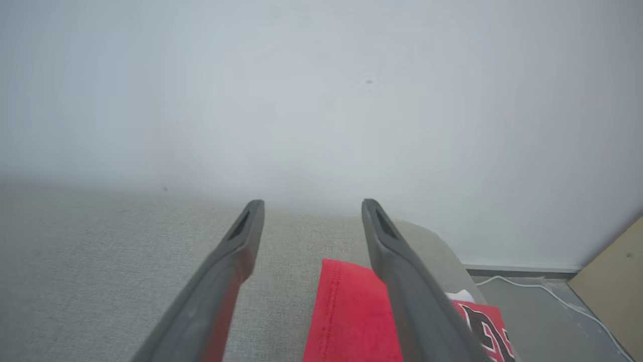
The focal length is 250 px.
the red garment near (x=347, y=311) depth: 21.1 centimetres
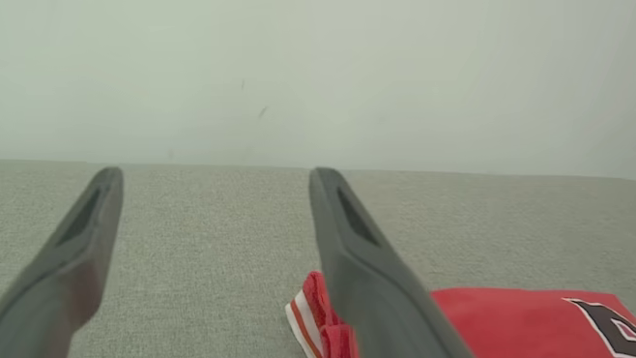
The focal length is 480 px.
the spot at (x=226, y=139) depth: 62.7 centimetres
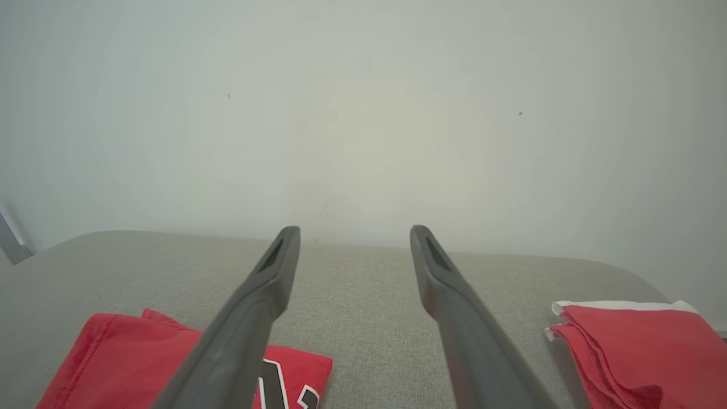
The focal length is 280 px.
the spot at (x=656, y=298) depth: 34.9 centimetres
